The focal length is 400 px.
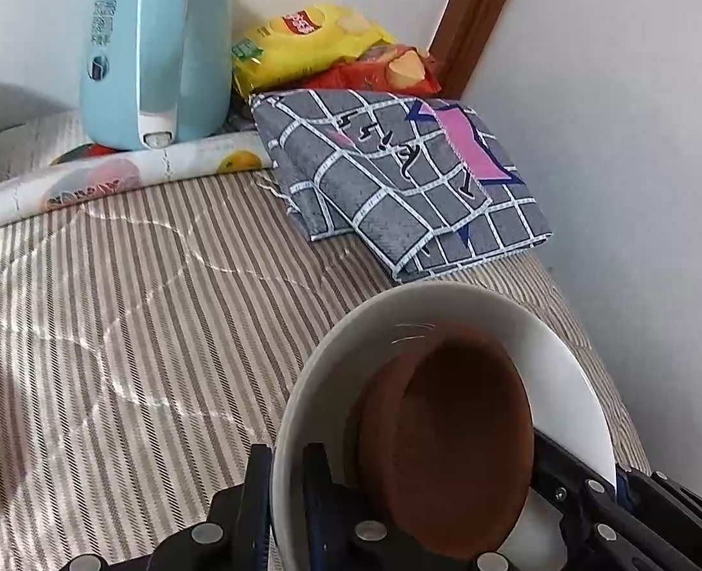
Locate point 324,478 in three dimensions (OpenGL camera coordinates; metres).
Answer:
(-0.005, -0.046, -0.086)

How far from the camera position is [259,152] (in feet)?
1.030

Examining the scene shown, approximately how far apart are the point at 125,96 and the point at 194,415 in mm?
253

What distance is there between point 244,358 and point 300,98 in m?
0.216

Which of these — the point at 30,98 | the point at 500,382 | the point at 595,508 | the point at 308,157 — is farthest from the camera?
the point at 30,98

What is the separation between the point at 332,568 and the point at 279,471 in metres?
0.026

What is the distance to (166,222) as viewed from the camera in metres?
0.268

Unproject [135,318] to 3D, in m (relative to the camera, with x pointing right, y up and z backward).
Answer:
(-0.129, -0.017, -0.213)

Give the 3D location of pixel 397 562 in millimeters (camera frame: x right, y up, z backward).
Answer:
(11, -52, -62)

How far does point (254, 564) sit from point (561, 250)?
1.824 ft

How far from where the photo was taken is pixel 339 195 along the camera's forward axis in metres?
0.269

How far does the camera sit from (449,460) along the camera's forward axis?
11.8cm

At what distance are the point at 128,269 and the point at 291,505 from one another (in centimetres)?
21.1

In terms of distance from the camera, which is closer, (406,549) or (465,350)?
(406,549)

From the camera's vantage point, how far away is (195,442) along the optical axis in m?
0.182

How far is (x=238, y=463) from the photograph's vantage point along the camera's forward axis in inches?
7.23

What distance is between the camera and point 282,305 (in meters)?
0.254

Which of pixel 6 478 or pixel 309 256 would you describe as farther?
pixel 309 256

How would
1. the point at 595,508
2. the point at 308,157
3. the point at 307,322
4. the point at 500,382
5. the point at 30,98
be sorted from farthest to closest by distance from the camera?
1. the point at 30,98
2. the point at 308,157
3. the point at 307,322
4. the point at 500,382
5. the point at 595,508

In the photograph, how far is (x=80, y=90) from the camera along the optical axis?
10.40 inches

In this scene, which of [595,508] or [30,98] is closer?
[595,508]

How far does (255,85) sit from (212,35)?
86mm

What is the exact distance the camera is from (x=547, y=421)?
0.134 metres
